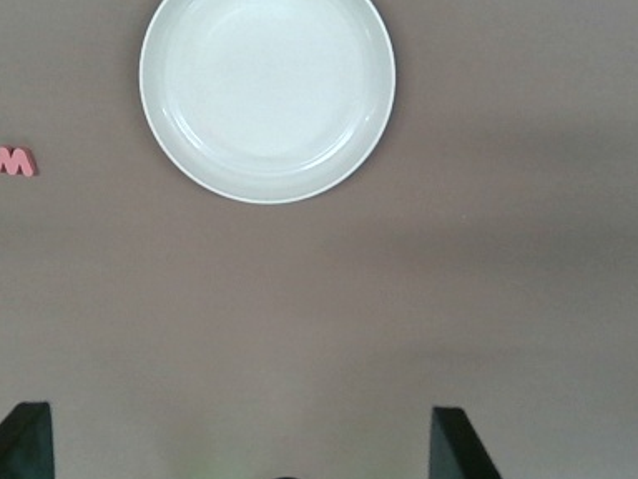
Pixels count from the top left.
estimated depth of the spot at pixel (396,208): 56.0 centimetres.
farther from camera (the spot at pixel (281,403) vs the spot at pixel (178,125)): The spot at pixel (281,403).
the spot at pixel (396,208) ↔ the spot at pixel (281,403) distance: 22.7 centimetres.
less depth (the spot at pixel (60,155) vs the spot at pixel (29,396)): The spot at pixel (60,155).
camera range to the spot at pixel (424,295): 59.4 centimetres.
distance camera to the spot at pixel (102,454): 66.0 centimetres.
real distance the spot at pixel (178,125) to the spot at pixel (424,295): 26.6 centimetres.
